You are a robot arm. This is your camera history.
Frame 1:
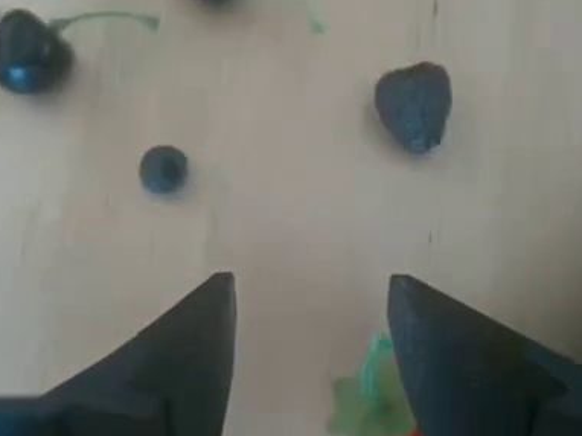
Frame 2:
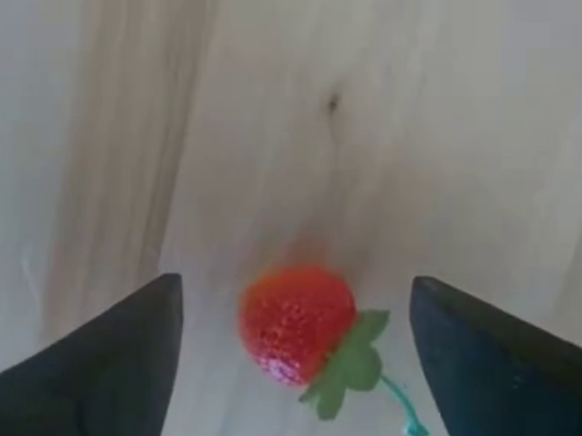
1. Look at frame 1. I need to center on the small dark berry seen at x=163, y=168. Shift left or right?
My answer: left.
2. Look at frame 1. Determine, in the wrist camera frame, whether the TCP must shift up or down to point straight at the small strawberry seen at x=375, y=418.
I'd say down.
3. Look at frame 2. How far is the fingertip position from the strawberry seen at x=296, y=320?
0.5 centimetres away.
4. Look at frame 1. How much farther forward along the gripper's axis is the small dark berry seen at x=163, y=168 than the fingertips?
5.6 centimetres or so.
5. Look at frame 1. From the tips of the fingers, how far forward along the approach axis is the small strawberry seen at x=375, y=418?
Around 2.4 centimetres to go.
